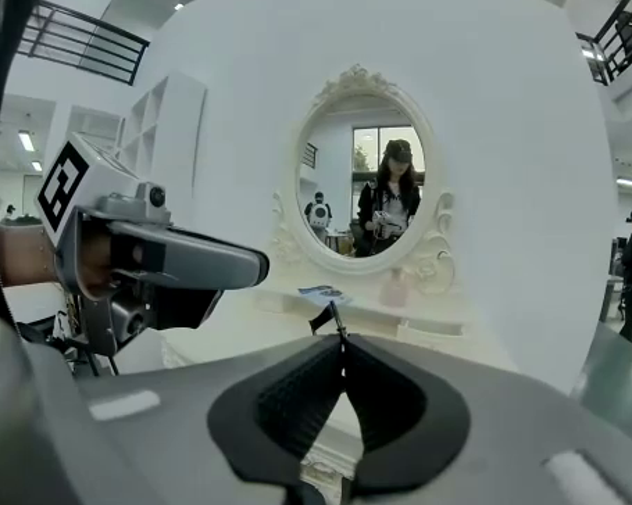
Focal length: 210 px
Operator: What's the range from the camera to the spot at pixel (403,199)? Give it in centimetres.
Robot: 59.7 centimeters.
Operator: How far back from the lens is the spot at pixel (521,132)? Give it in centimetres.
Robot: 36.8 centimeters.
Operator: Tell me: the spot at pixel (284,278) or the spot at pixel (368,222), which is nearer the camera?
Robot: The spot at pixel (368,222).
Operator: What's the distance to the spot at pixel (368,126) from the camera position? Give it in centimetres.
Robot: 60.4 centimeters.
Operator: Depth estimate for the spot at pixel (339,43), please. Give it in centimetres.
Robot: 57.1 centimeters.
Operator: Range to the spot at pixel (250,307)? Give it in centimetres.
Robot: 72.4 centimeters.
